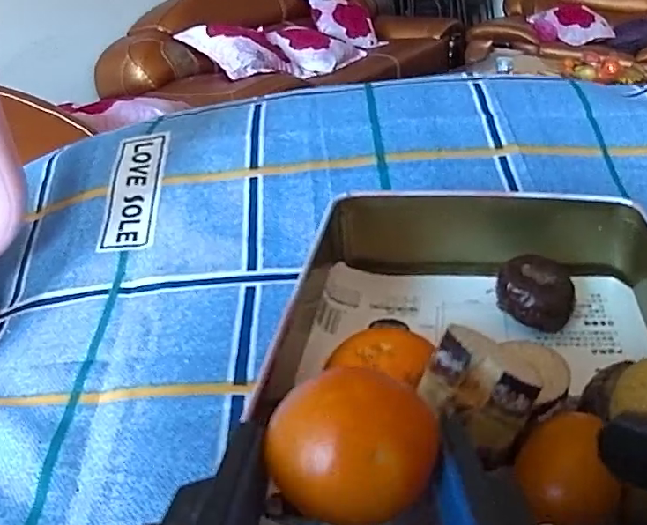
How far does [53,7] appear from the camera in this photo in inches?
77.47

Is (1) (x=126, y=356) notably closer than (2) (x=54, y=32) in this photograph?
Yes

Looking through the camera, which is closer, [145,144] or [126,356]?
[126,356]

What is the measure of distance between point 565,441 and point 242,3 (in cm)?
283.9

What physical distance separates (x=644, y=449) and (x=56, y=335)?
26.5 centimetres

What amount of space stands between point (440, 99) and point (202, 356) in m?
0.24

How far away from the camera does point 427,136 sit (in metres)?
0.34

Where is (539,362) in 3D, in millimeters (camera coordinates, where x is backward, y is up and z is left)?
(-168, -33, -72)

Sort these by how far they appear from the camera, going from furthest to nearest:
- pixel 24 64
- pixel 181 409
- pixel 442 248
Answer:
pixel 24 64 > pixel 442 248 > pixel 181 409

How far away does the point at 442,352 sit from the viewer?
141 mm

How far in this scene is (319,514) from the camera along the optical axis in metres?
0.09

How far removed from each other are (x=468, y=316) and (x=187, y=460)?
0.452 feet

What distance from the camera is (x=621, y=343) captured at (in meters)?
0.21

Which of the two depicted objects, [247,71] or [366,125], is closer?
[366,125]

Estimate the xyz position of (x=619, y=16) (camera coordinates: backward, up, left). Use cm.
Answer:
(-291.9, 167.9, -192.4)

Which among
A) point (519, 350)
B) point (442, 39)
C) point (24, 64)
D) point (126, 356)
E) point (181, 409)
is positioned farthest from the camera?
point (442, 39)

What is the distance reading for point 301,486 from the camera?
0.09 m

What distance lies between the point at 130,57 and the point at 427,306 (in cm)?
227.1

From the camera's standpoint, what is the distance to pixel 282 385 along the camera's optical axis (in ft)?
0.58

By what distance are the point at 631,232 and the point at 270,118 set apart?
238mm

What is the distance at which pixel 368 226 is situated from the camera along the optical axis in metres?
0.27

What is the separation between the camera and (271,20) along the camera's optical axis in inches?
103.95

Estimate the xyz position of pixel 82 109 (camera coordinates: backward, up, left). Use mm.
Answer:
(-1359, 434, 672)
